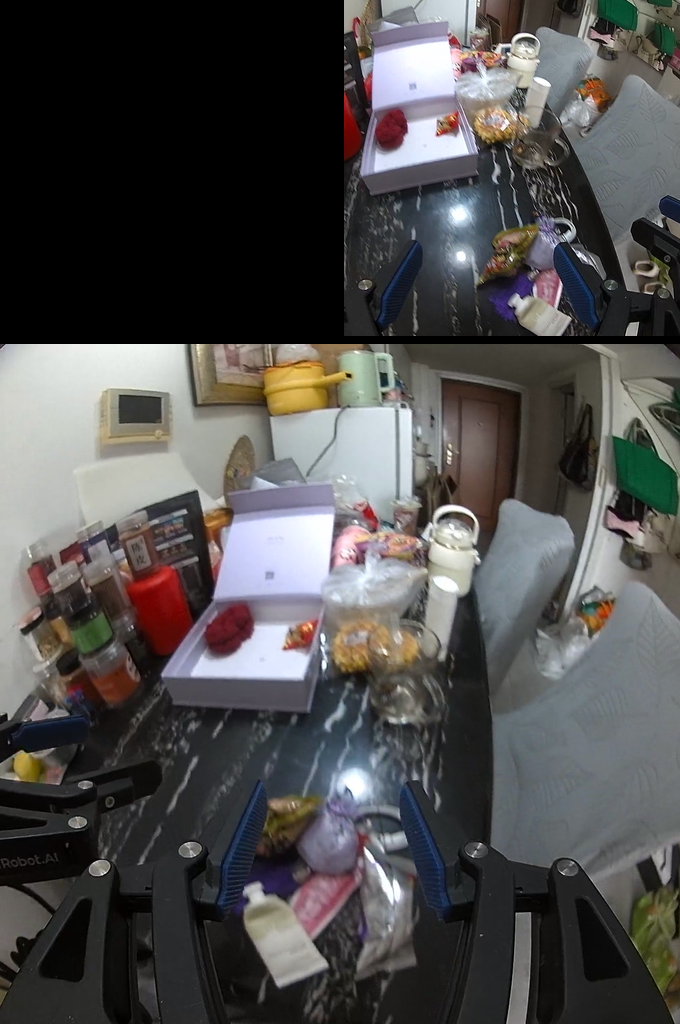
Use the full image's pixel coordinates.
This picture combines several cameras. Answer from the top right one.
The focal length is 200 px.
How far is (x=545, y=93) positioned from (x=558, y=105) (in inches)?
12.66

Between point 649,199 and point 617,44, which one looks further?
point 617,44

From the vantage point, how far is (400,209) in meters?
0.32

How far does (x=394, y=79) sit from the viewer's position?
0.43m

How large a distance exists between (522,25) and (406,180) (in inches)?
154.97

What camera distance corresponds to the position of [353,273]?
0.728ft

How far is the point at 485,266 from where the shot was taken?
0.29 meters

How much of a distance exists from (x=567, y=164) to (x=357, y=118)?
0.56 m

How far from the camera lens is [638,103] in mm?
551

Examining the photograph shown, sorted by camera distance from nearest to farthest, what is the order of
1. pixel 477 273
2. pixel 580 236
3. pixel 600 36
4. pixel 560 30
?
pixel 477 273
pixel 580 236
pixel 600 36
pixel 560 30

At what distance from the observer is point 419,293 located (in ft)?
0.77

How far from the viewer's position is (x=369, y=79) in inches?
17.68

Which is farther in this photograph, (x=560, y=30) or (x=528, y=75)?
(x=560, y=30)

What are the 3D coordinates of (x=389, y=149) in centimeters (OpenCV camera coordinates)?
(-27.6, -4.9, 40.4)

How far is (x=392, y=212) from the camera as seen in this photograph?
31.3 centimetres

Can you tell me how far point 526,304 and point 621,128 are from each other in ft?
1.97

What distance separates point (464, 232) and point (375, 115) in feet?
1.21

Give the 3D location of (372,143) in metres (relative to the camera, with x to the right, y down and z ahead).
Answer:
(-0.302, -0.062, 0.368)

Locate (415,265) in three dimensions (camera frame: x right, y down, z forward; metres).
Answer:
(-0.051, 0.052, 0.091)

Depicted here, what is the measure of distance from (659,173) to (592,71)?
6.221 feet

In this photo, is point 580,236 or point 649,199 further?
point 649,199

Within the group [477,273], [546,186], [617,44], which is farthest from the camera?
[617,44]

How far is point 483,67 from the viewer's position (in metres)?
0.50
